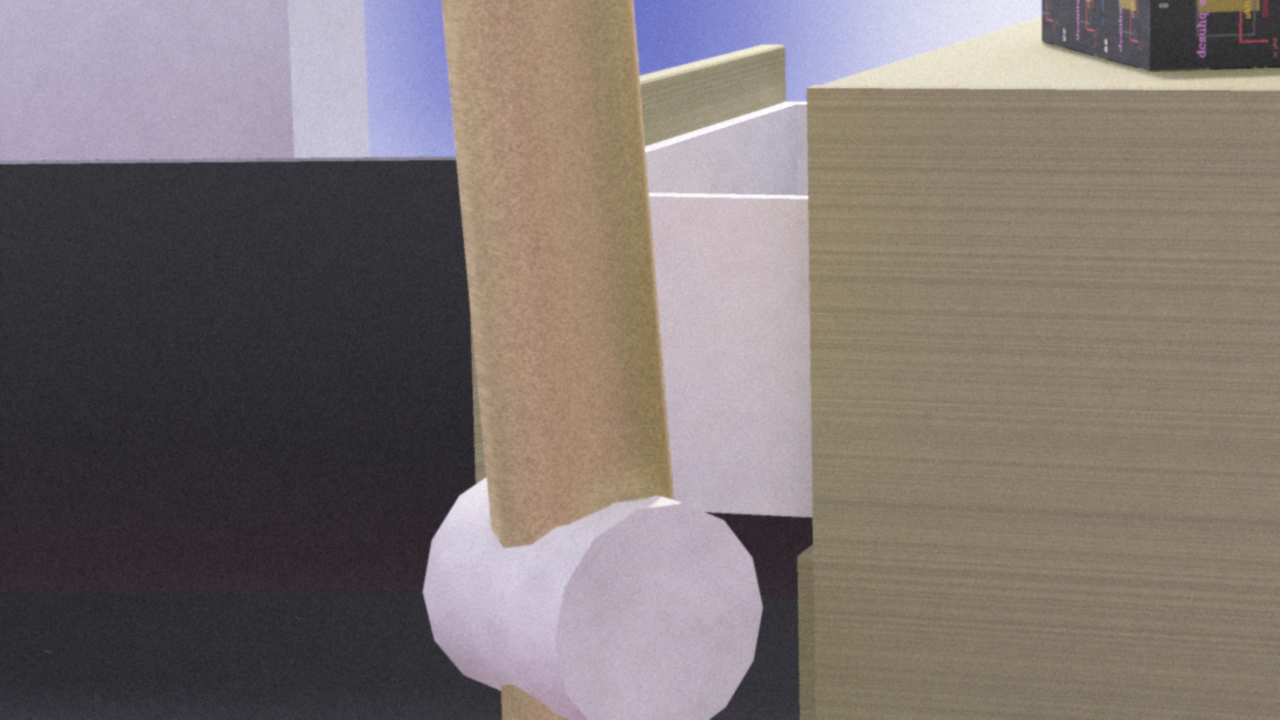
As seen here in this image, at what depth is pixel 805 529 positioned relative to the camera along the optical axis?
2.00m

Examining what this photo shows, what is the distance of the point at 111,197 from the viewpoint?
79.49 inches

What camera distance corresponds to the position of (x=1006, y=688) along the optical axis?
1.21m

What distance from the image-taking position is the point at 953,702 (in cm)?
121.2

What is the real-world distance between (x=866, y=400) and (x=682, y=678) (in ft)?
0.47

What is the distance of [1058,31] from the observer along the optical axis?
4.487 feet

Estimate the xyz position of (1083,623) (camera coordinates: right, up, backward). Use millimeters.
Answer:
(161, -96, -1191)

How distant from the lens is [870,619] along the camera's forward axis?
1.22 metres

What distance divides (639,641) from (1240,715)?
0.23m

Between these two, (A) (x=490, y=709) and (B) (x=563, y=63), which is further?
(A) (x=490, y=709)

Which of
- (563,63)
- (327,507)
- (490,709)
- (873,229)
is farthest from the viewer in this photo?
(327,507)

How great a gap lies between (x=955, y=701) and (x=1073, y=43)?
0.29m

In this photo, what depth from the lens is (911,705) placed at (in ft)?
4.00

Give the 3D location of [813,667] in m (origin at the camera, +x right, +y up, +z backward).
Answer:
(0.066, -0.117, -1.248)

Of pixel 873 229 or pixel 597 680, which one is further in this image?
pixel 873 229

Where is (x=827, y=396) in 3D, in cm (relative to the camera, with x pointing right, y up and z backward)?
(6.9, -1.3, -120.9)

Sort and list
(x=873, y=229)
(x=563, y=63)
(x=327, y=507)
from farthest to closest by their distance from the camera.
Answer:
(x=327, y=507), (x=873, y=229), (x=563, y=63)

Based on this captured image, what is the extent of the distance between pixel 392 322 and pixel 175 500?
0.594ft

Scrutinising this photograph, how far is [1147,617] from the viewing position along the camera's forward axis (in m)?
1.18

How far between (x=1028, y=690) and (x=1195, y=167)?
0.20 metres

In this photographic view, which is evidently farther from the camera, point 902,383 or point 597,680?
point 902,383

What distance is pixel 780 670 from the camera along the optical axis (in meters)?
1.70

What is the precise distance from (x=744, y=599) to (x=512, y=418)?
103 millimetres
